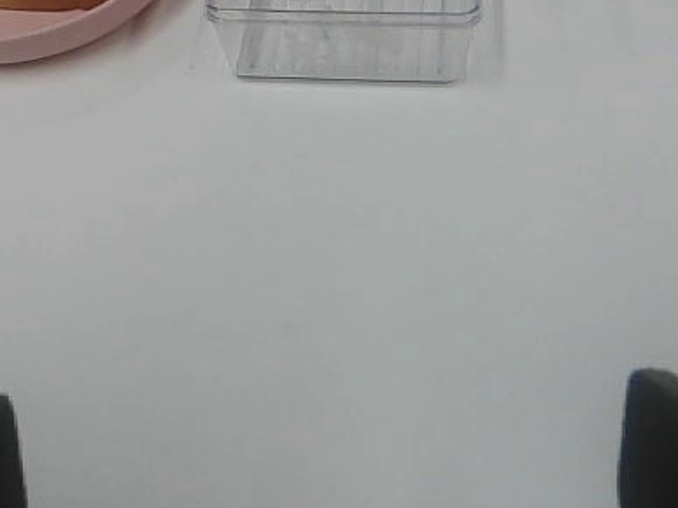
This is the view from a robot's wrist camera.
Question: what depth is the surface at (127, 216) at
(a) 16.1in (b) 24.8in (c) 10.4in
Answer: a

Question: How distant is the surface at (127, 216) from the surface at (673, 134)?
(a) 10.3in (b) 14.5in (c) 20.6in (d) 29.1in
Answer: a

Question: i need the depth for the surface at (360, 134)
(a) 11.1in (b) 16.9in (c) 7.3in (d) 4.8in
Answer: b

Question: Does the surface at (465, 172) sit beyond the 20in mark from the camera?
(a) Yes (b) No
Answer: b

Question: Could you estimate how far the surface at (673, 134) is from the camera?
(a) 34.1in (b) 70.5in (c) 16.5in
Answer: c

